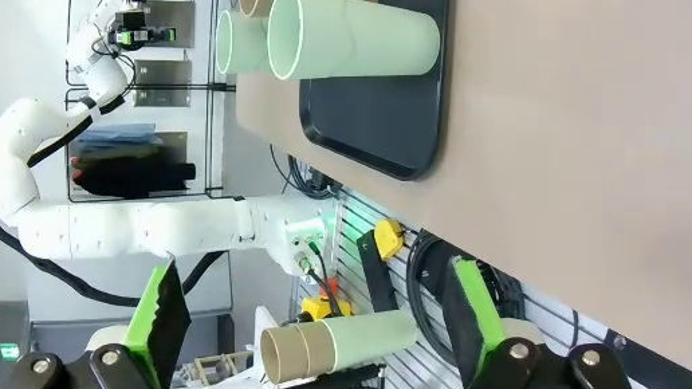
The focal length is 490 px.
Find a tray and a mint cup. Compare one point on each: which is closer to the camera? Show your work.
Tray: at (384, 122), depth ≈ 57.2 cm
Mint cup: at (321, 32), depth ≈ 40.9 cm
Depths: 40.9 < 57.2
Answer: mint cup
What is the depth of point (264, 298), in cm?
357.0
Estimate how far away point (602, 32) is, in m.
0.31
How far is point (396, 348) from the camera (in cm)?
73.0
